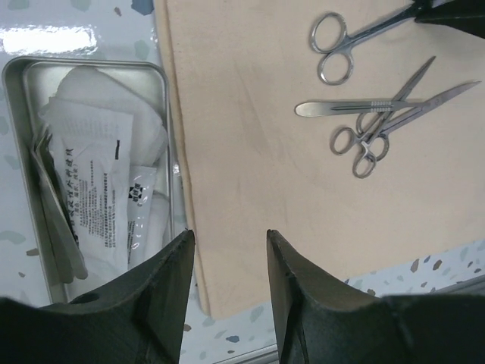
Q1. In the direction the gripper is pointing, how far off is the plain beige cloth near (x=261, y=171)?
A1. around 9.5 cm

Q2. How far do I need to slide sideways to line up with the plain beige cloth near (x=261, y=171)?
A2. right by 2.1 cm

